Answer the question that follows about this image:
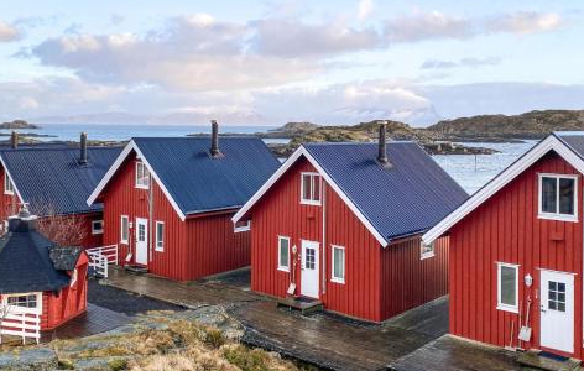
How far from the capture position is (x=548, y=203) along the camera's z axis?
14853 mm

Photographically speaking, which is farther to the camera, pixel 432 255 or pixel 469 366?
pixel 432 255

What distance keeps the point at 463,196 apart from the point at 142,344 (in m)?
13.4

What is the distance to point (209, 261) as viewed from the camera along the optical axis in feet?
82.6

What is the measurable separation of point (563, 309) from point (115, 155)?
26.0 m

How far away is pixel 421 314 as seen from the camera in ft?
64.3

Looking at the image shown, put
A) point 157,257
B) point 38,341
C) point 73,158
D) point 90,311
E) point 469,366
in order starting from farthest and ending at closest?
1. point 73,158
2. point 157,257
3. point 90,311
4. point 38,341
5. point 469,366

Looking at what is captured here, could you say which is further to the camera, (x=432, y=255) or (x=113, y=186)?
(x=113, y=186)

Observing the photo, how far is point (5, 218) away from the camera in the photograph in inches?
1170

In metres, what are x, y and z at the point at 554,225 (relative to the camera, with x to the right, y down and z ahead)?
(6.29, 0.96, 14.72)

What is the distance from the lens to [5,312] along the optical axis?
678 inches

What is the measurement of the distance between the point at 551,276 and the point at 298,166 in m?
8.93

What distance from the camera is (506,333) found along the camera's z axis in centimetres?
1553

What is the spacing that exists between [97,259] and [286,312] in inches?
411

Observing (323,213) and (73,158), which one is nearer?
(323,213)

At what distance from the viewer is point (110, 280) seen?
2480cm

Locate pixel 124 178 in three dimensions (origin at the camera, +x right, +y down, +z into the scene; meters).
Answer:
(-7.19, -0.28, 26.88)

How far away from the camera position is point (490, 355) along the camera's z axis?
1513 centimetres

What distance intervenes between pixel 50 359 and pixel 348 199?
31.1 feet

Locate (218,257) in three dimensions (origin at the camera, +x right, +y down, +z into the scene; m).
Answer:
(-3.02, 2.97, 25.49)

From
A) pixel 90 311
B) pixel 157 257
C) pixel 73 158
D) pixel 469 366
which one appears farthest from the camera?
pixel 73 158

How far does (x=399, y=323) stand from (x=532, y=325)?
4.62 meters

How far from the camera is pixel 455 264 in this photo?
54.4 ft
